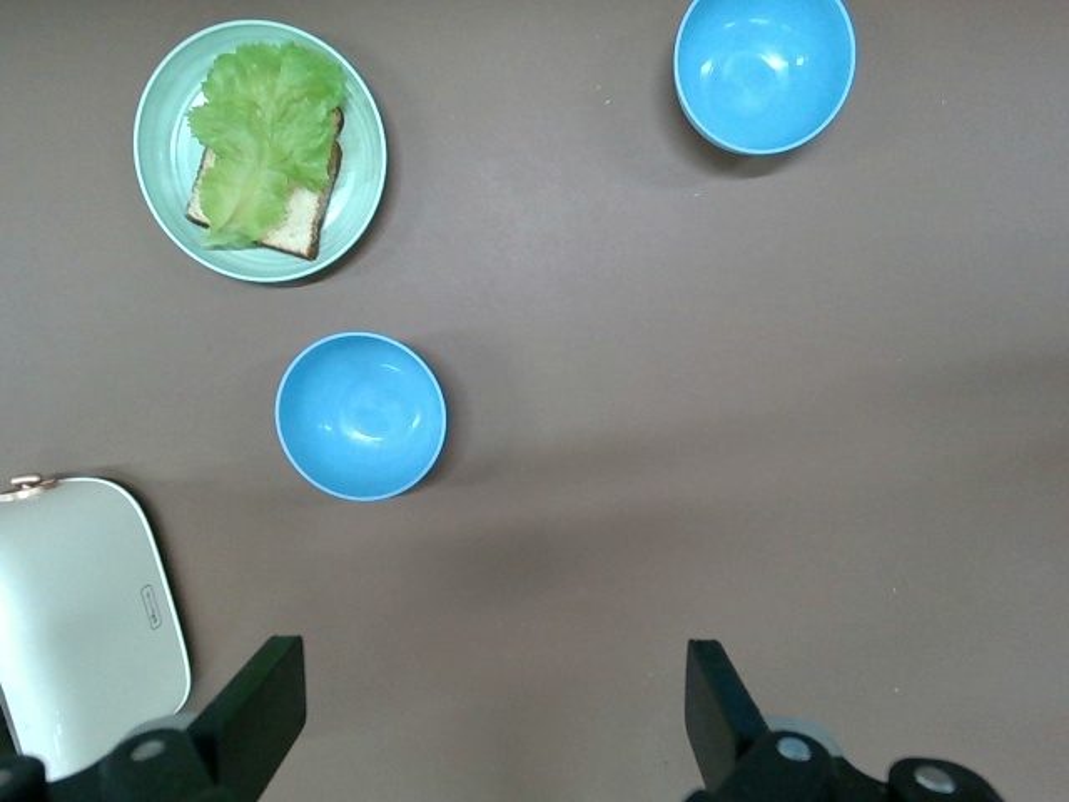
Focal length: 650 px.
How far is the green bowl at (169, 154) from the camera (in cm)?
51.3
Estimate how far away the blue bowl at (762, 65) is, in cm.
48.5
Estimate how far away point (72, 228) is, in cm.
54.1
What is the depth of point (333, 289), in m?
0.549
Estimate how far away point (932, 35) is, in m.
0.520
